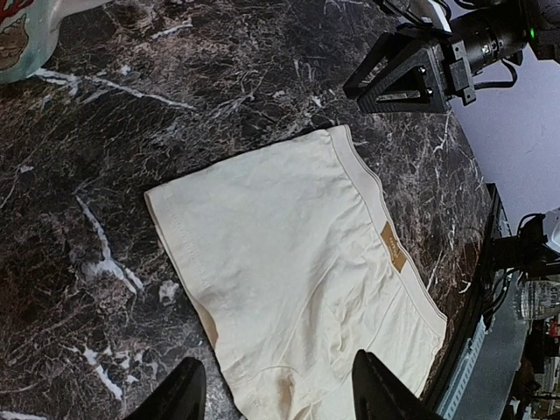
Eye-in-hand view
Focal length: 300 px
Going sideways, which direction moves the gripper toward the small tan label: right or left?
right
From the gripper's fingertips, is the white cloth located at <298, 275> farther than 29 centimeters away in a straight line?
No
Would the fingertips overshoot the level of the small tan label were the gripper moved 50 centimeters forward along its axis?
Yes
